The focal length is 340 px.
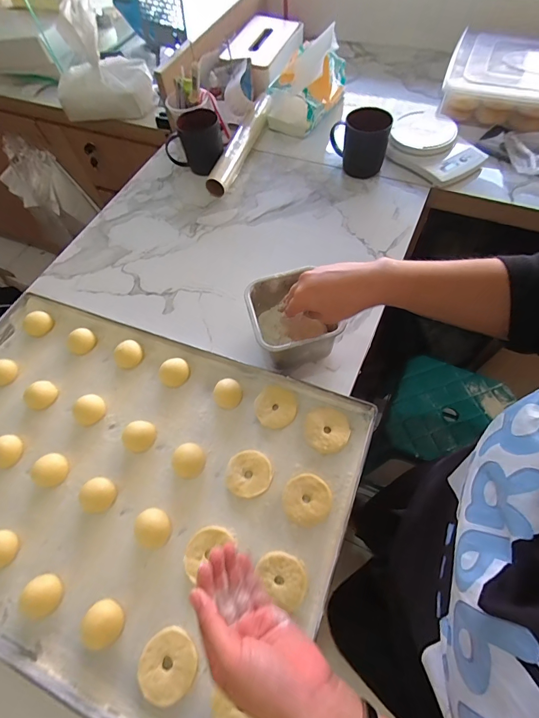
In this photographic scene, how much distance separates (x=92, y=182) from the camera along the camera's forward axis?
1.120 meters

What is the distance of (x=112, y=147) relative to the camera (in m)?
0.968

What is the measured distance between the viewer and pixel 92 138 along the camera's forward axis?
0.965 m

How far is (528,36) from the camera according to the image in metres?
0.724

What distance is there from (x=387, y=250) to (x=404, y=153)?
0.772 ft

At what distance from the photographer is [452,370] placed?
851mm

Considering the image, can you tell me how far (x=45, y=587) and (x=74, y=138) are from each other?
1.121m

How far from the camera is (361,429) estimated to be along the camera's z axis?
0.464m

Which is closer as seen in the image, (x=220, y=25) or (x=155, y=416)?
(x=155, y=416)

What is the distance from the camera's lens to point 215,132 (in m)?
0.684

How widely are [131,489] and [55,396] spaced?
19.0cm

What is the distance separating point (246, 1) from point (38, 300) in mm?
1100

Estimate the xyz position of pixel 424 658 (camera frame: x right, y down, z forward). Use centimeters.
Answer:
(12.1, 23.3, 26.7)

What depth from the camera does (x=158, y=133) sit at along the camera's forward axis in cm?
84.3

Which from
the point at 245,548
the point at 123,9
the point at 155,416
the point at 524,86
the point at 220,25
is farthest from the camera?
the point at 220,25

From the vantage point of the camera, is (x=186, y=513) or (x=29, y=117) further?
(x=29, y=117)

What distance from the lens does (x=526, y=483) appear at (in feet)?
0.616

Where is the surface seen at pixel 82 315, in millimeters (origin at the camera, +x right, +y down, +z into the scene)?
(-308, -72, 568)

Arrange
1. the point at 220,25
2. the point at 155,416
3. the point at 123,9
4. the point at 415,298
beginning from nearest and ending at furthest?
the point at 415,298, the point at 155,416, the point at 123,9, the point at 220,25

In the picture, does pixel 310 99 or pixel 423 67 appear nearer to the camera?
pixel 310 99

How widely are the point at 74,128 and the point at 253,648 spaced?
1.225 m

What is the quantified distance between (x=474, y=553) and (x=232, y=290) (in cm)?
48.8

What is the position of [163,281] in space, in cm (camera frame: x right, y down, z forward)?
(-18.7, -13.6, 60.6)
